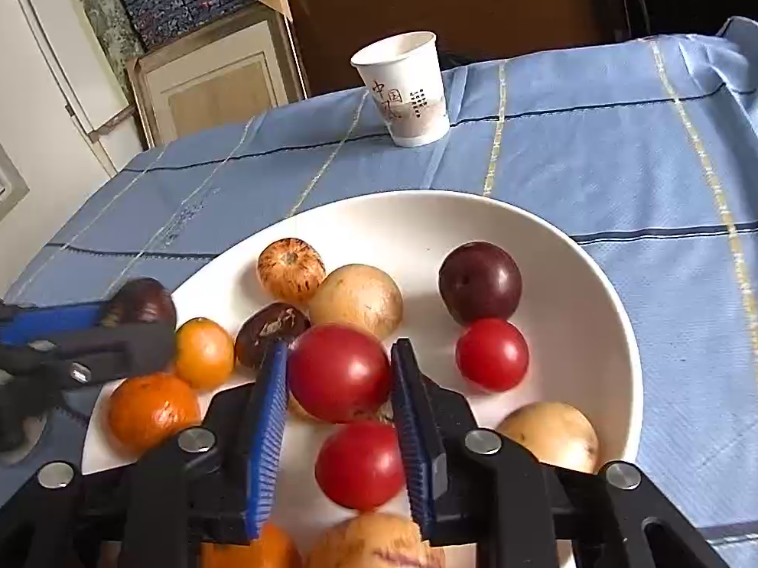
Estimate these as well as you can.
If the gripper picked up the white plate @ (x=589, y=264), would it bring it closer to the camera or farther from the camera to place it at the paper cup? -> Farther
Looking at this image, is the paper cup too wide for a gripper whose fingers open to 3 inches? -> No
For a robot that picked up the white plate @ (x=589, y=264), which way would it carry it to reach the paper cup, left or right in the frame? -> Left
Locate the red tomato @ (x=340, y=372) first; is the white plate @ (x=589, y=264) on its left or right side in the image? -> Right
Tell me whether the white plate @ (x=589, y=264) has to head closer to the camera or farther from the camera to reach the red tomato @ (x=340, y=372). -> Closer
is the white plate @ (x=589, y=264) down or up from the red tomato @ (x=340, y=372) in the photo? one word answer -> Up
